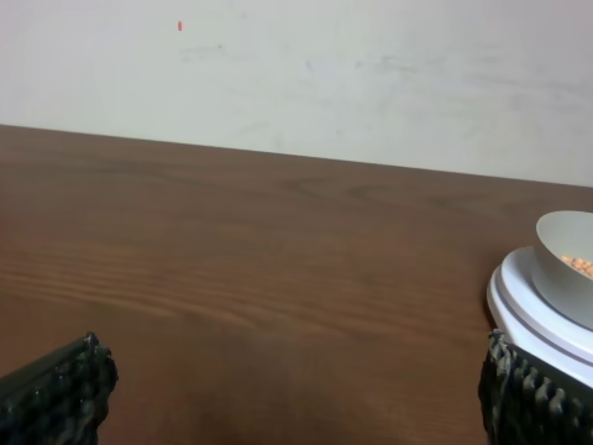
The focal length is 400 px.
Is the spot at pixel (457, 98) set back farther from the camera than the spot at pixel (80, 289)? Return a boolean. True
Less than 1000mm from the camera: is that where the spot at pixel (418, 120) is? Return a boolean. True
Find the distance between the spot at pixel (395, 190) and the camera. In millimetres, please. 542mm
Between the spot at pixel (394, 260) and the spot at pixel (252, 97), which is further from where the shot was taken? The spot at pixel (252, 97)
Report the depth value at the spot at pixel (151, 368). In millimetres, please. 276mm
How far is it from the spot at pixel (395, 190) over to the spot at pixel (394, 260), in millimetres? 160mm
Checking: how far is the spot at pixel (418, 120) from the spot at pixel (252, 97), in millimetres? 240mm
